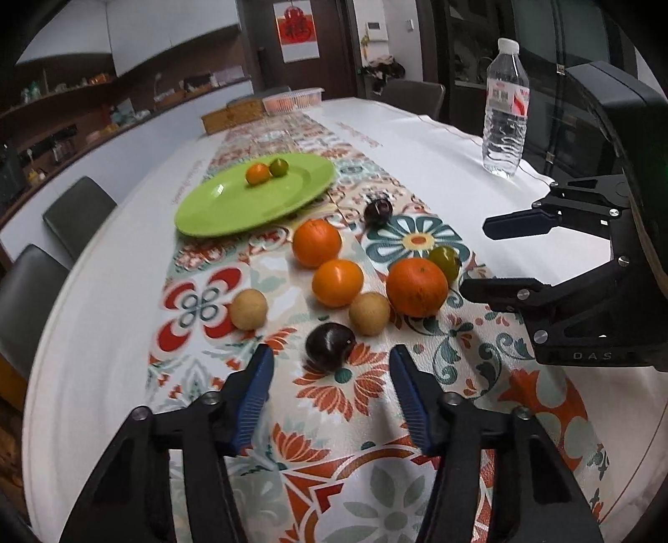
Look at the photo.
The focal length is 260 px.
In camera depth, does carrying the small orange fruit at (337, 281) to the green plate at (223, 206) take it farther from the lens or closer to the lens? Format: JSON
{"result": "farther"}
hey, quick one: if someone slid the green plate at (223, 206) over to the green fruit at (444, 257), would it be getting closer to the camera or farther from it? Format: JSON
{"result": "closer"}
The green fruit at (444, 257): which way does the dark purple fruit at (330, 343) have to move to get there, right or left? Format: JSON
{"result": "right"}
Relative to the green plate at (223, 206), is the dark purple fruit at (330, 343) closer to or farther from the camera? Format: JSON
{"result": "closer"}
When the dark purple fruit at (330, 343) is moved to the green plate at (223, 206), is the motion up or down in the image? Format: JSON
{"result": "up"}
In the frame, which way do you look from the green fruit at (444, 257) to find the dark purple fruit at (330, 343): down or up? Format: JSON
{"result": "down"}
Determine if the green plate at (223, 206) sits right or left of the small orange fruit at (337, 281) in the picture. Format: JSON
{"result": "left"}
